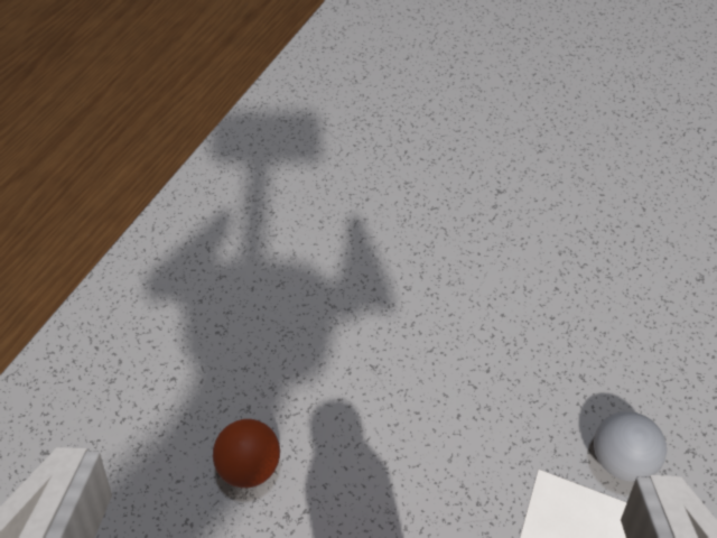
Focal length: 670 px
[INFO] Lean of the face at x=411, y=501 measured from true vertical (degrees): 90
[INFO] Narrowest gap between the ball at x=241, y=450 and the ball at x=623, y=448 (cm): 19
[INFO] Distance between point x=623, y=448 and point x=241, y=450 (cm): 22
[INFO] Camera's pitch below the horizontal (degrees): 58
